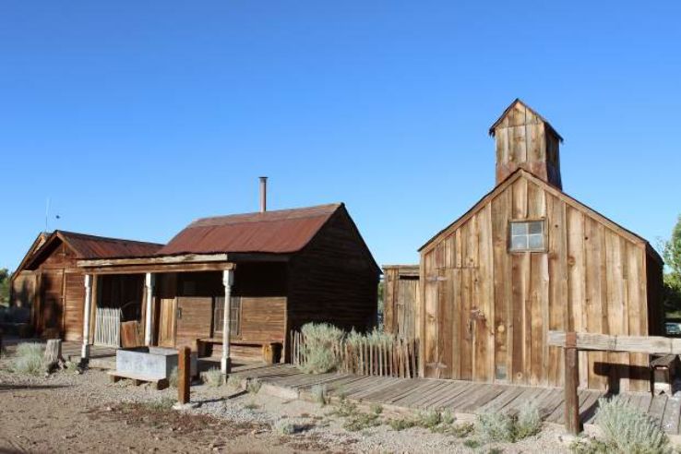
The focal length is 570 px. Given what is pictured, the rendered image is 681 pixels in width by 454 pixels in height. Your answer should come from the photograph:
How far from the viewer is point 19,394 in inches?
491

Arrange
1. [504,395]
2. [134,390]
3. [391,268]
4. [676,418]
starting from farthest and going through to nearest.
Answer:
1. [391,268]
2. [134,390]
3. [504,395]
4. [676,418]

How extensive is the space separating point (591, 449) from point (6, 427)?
9.09m

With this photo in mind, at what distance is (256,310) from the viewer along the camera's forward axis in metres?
16.7

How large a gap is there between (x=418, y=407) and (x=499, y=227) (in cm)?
453

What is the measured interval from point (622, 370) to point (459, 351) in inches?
125

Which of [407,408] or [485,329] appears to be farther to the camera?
[485,329]

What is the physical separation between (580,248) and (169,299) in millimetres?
13040

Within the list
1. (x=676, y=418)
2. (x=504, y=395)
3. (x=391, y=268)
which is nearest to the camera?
(x=676, y=418)

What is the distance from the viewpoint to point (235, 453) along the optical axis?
805 centimetres

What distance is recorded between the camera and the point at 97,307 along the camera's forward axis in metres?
21.2

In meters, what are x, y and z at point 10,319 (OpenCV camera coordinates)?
(-16.22, 4.56, 28.17)

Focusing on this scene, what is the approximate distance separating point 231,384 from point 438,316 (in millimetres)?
4879

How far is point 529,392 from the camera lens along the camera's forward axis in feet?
35.6

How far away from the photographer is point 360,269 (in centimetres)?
1986

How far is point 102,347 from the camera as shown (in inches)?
793

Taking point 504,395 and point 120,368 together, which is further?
point 120,368

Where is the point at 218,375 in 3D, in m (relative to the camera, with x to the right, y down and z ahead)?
(-2.79, 3.37, 13.05)

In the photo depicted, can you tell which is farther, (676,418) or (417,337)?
(417,337)

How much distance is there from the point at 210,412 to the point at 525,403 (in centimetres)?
558

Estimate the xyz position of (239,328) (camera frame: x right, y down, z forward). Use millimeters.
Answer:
(-2998, 3025, 17000)

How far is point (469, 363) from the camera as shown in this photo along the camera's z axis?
40.3ft

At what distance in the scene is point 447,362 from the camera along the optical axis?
12.5 metres
